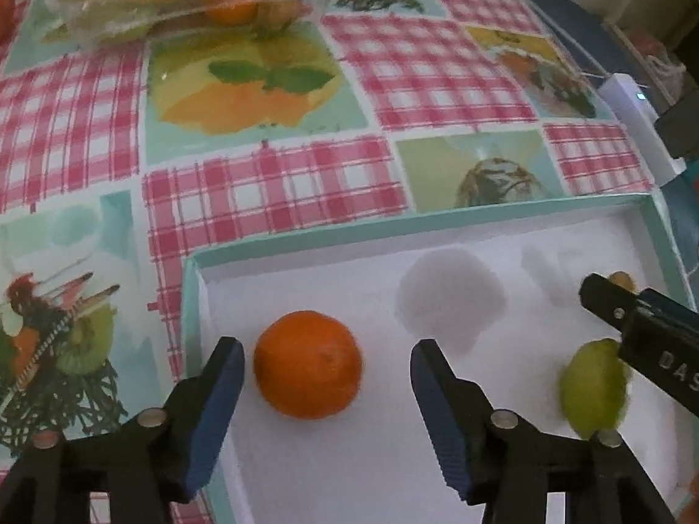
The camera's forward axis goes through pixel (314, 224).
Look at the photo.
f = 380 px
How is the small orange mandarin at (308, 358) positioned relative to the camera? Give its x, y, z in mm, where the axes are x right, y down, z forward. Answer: -5, 36, 117
